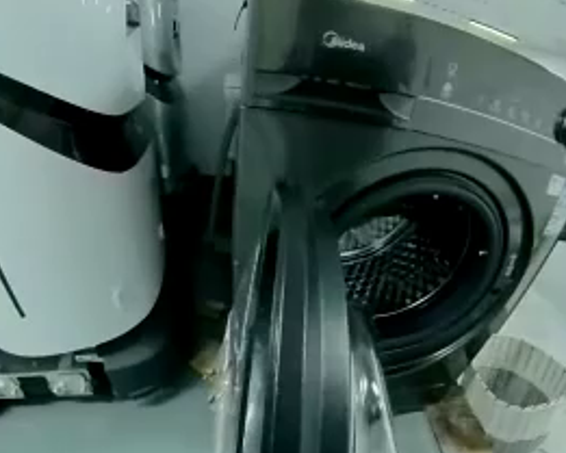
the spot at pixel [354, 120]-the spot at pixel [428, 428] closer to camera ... the spot at pixel [354, 120]
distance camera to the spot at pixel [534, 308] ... 2047 mm
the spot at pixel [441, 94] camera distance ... 415 mm
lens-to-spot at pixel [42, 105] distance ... 465 mm
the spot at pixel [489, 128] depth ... 439 mm
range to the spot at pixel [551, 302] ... 2142 mm
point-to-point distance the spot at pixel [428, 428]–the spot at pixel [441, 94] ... 939 mm
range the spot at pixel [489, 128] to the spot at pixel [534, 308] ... 2354 mm
